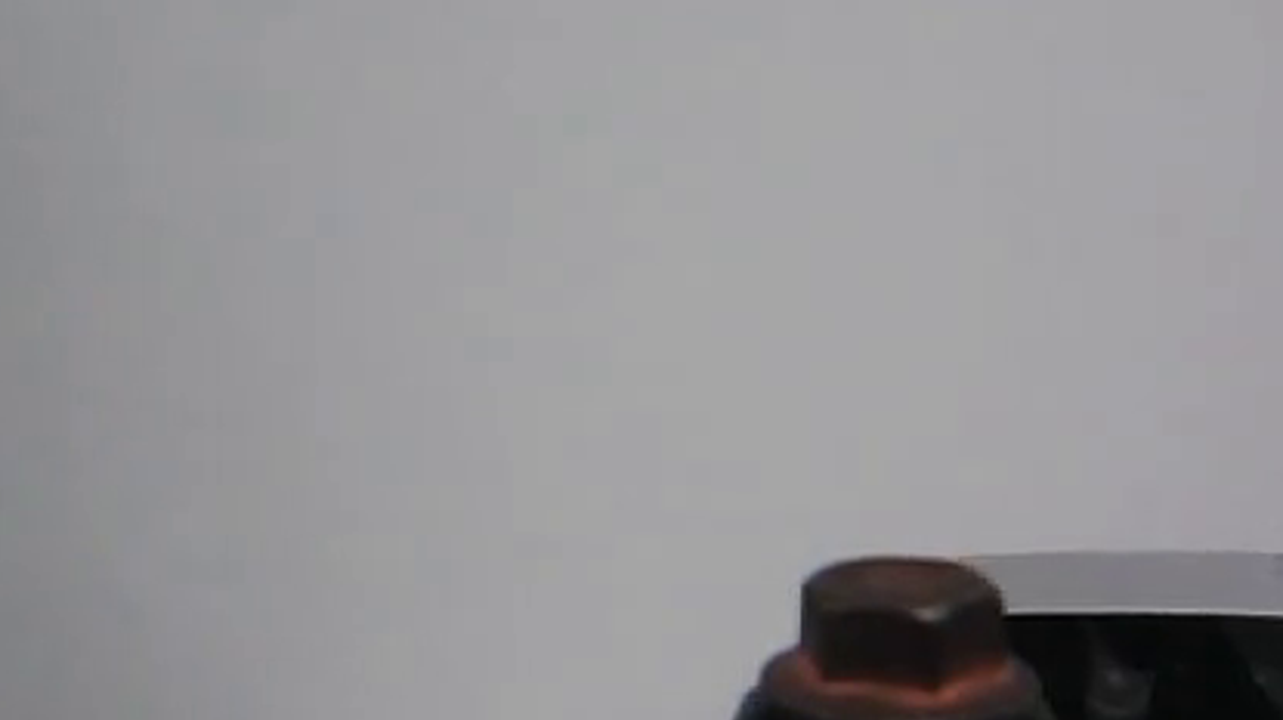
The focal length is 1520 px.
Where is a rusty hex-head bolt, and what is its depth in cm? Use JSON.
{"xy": [916, 622], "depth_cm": 10.3}
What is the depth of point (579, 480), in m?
0.74
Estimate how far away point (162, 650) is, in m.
0.83
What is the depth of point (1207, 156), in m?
0.63
